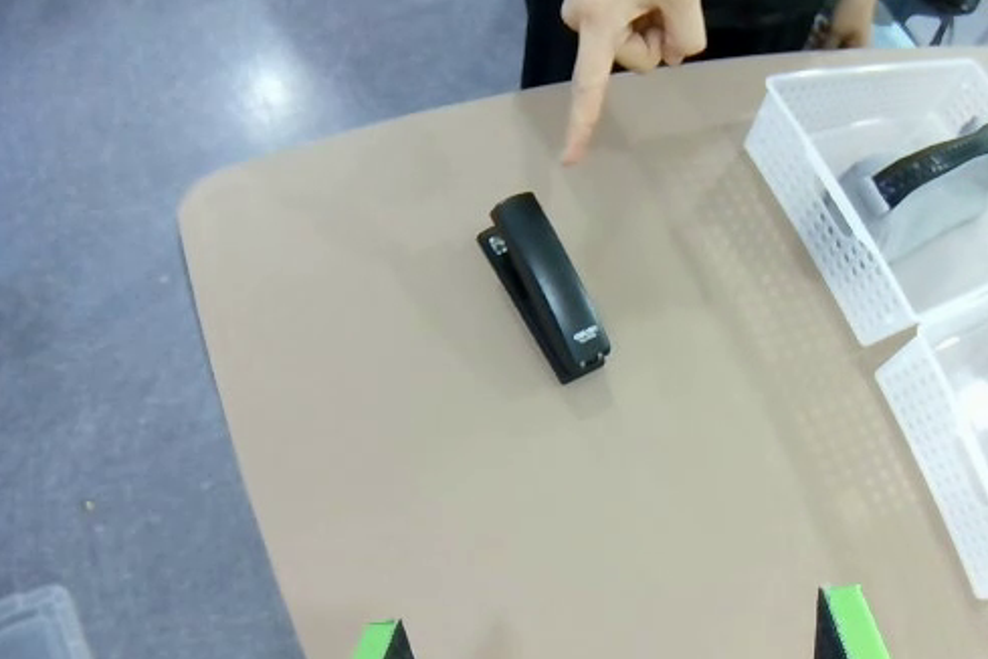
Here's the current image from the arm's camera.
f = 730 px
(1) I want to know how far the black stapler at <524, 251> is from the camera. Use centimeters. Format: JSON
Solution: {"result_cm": 43.7}
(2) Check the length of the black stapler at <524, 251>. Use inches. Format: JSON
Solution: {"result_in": 4.6}
